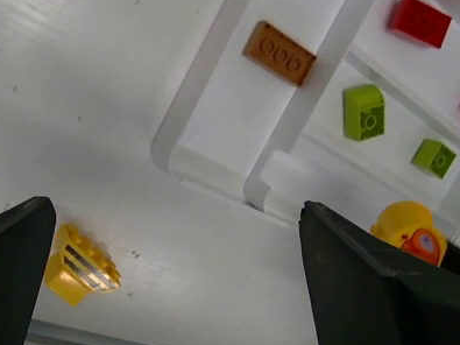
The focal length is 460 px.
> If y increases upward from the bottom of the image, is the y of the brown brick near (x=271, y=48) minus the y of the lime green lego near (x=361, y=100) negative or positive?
positive
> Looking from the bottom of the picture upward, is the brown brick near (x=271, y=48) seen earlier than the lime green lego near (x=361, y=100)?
no
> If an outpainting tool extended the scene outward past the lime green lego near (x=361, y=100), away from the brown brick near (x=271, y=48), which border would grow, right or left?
right
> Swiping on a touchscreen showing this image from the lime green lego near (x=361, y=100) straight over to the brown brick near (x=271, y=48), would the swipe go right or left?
left
